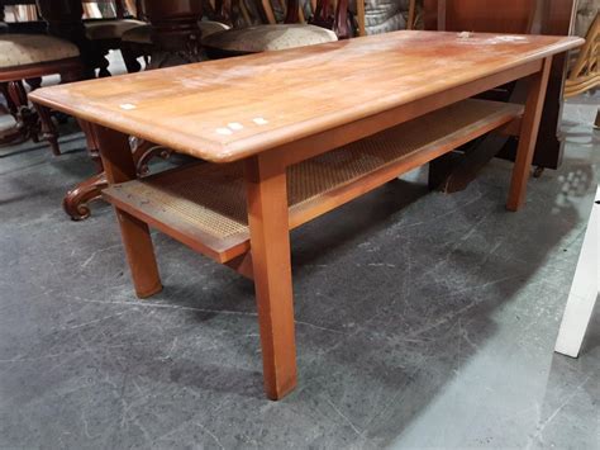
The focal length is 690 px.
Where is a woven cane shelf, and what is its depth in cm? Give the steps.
Pixel: (309, 180)
Opposite edges: (119, 207), (518, 115)
Apparent size = √((518 - 119)² + (207 - 115)²) = 409 px
Physical size ≈ 91.0 cm
Distance from the camera = focal length × physical size / apparent size = 690 × 91.0 / 409 = 153.5 cm
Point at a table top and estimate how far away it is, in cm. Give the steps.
Pixel: (289, 89)
Opposite edges: (34, 100), (581, 43)
Apparent size = √((581 - 34)² + (100 - 43)²) = 550 px
Physical size ≈ 115.6 cm
Distance from the camera = focal length × physical size / apparent size = 690 × 115.6 / 550 = 145.0 cm
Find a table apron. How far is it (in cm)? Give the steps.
Pixel: (387, 118)
Opposite edges: (261, 159), (542, 62)
Apparent size = √((542 - 261)² + (159 - 62)²) = 297 px
Physical size ≈ 58.8 cm
Distance from the camera = focal length × physical size / apparent size = 690 × 58.8 / 297 = 136.6 cm
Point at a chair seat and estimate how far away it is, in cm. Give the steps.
Pixel: (268, 38)
Opposite edges: (203, 42), (334, 33)
Apparent size = √((334 - 203)² + (42 - 33)²) = 131 px
Physical size ≈ 45.7 cm
Distance from the camera = focal length × physical size / apparent size = 690 × 45.7 / 131 = 240.7 cm
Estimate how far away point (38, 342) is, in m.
1.604
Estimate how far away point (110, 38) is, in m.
3.088
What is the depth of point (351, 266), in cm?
185.8
